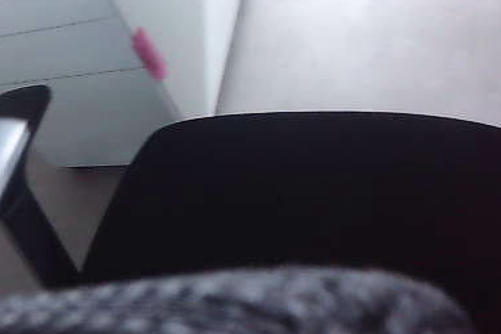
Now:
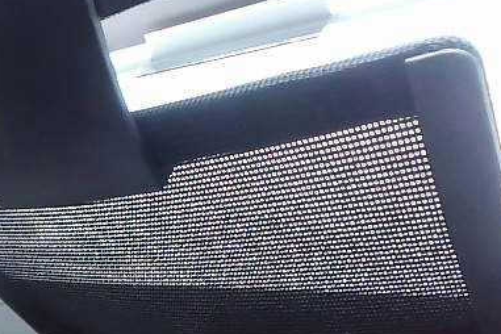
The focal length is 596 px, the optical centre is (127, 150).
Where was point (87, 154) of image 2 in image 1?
out of view
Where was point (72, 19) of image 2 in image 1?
out of view
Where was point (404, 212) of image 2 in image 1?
out of view
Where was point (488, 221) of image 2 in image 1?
out of view
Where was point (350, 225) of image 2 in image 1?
out of view
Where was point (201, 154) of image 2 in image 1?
out of view
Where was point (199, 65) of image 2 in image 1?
out of view
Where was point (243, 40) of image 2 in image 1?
out of view
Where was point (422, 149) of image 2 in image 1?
out of view
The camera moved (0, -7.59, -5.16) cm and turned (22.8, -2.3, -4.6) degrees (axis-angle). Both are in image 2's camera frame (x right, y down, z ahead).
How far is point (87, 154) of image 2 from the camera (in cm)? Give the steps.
Same point in image 1: out of view, so can't triangulate
Estimated depth: about 34.7 cm
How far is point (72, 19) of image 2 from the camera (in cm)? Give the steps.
Same point in image 1: out of view, so can't triangulate
Estimated depth: about 31.2 cm
